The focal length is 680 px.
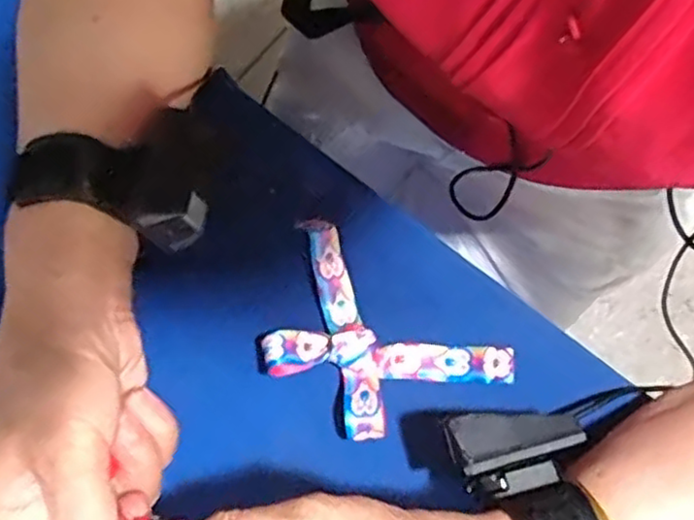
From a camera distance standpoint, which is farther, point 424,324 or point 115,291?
point 424,324

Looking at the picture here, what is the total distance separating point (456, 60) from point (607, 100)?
0.260 feet

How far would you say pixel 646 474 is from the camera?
0.996ft

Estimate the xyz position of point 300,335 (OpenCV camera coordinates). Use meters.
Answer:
(-0.025, 0.041, 0.371)

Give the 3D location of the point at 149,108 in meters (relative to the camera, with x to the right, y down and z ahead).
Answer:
(-0.100, -0.077, 0.348)

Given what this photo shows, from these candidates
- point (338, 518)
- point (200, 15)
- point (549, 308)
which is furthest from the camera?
point (549, 308)

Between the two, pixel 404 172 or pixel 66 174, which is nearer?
pixel 66 174

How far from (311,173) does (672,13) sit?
200 millimetres

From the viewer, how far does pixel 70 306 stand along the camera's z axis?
0.28 metres

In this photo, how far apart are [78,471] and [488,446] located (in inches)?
7.05

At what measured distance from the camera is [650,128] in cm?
29.5

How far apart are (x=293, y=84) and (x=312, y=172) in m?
0.22

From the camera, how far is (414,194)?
58.6cm

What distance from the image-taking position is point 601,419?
36.5cm

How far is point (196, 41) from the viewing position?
0.37 meters

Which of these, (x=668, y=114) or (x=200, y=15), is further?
(x=200, y=15)

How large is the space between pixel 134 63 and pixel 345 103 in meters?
0.24

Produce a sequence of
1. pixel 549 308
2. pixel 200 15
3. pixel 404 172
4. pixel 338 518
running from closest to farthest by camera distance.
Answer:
pixel 338 518 < pixel 200 15 < pixel 549 308 < pixel 404 172

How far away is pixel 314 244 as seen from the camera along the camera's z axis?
1.224 feet

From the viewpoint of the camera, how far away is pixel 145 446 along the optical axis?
1.006 feet

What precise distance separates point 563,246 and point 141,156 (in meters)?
0.33

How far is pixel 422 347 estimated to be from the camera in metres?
0.37

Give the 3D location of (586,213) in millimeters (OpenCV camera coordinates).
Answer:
(182, -35, 520)
